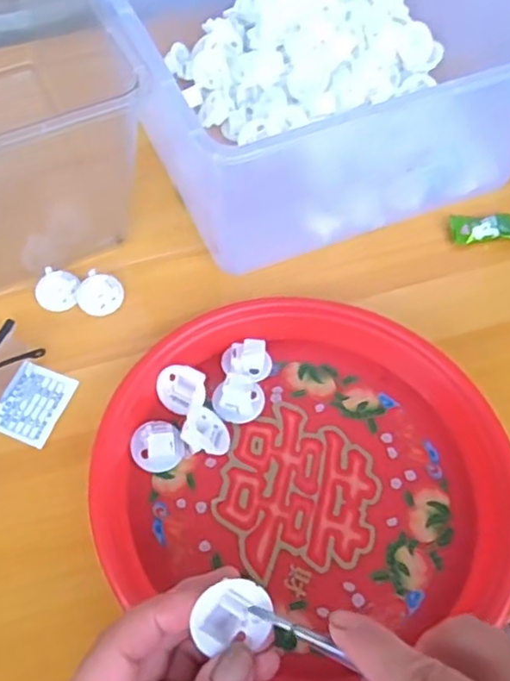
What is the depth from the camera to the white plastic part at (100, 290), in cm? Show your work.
Opposite edges: (75, 293), (125, 293)
Actual span parallel to the image plane ≈ 3.6 cm
Span in the image = 125 − 75 = 50 px
Focal length ≈ 640 px
Depth = focal length × actual span / span in the image = 640 × 3.6 / 50 = 46.1 cm
